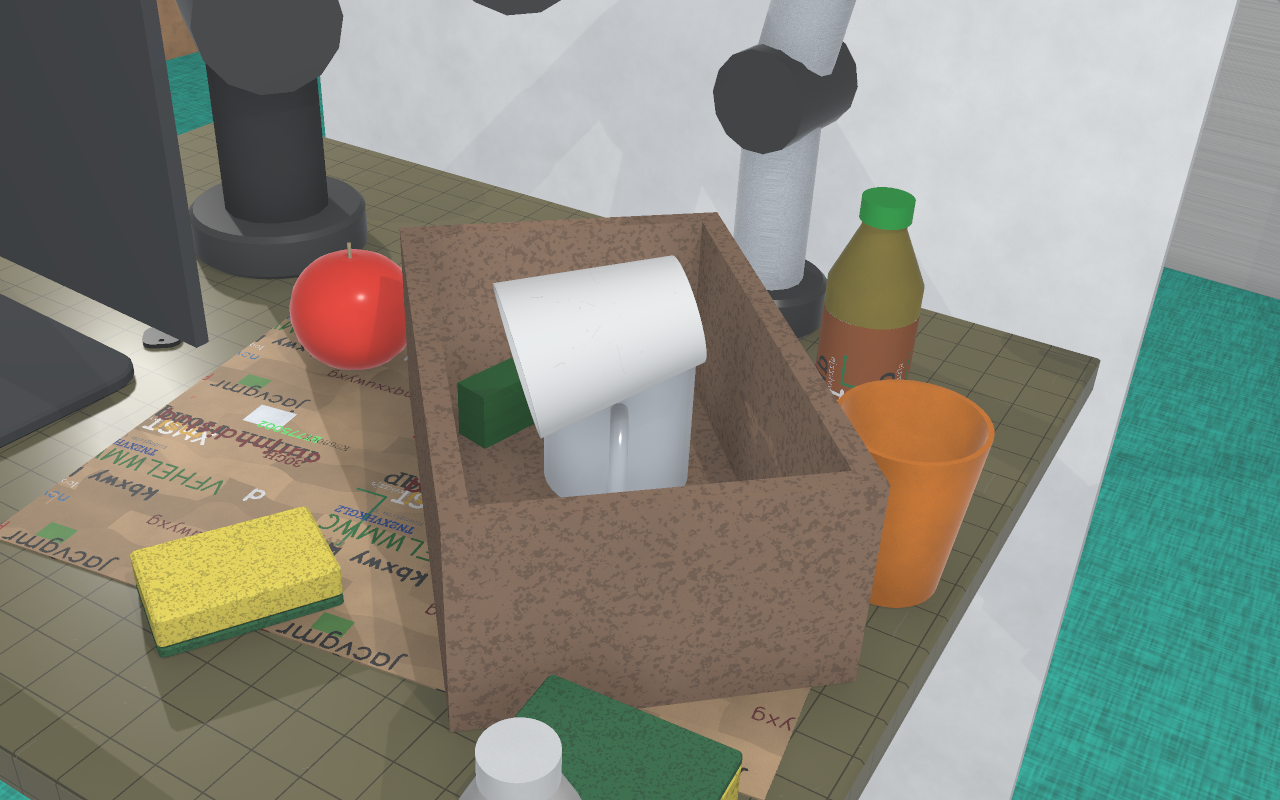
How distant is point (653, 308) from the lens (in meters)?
0.643

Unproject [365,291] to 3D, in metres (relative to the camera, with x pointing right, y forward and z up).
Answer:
(-0.176, 0.828, 0.069)

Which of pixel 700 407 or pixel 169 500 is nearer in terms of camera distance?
pixel 169 500

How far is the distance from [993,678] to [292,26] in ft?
2.889

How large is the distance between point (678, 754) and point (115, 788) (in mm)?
248

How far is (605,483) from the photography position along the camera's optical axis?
73.4 centimetres

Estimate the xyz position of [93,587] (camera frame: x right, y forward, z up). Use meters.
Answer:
(-0.287, 0.678, -0.098)

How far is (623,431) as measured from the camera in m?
0.687

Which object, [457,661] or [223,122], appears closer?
[457,661]

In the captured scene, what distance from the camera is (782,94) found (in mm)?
834

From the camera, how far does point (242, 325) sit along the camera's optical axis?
920 mm

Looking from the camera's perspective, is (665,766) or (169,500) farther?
(169,500)

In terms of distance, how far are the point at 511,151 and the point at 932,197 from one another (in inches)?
17.13

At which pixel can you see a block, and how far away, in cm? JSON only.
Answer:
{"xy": [492, 405], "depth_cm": 78.4}

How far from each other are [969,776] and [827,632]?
82.1 cm

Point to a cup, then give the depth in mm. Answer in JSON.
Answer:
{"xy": [919, 486], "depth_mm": 635}

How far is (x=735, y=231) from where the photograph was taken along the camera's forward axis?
0.926m

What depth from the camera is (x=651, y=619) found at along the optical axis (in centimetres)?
59.1

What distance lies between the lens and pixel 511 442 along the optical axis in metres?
0.802
